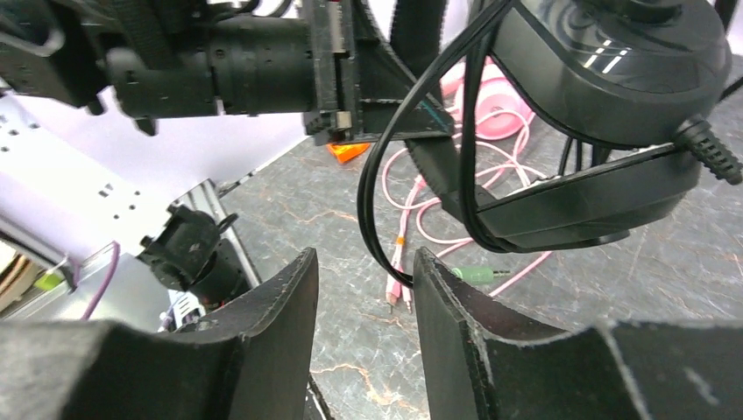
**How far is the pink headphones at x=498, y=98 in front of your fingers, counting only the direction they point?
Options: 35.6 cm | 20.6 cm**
35.6 cm

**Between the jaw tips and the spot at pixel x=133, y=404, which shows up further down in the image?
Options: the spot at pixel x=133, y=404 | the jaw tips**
the spot at pixel x=133, y=404

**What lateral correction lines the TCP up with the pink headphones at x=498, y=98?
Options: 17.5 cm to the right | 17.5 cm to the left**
17.5 cm to the right

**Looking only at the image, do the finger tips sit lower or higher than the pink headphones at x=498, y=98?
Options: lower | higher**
lower

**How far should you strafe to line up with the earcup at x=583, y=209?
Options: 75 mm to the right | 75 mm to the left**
75 mm to the right

